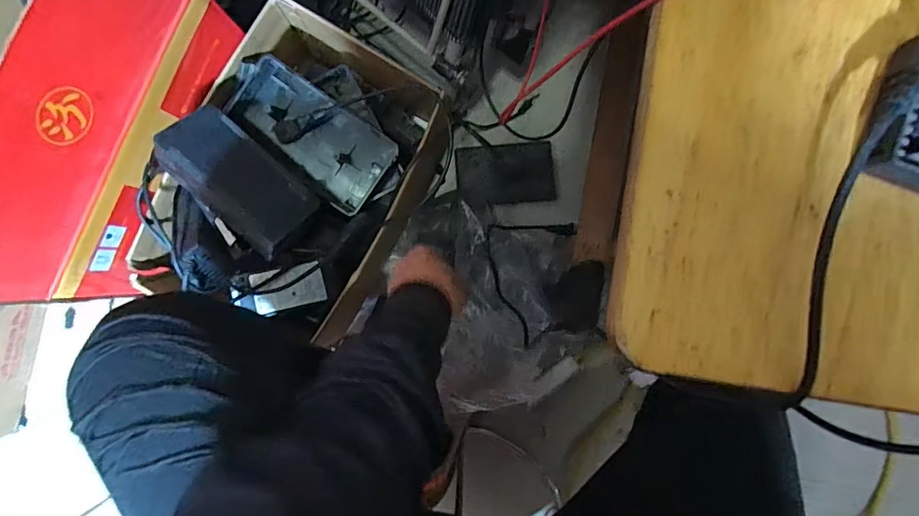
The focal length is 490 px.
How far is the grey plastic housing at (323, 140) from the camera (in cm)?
61.1
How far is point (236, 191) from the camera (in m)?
0.512
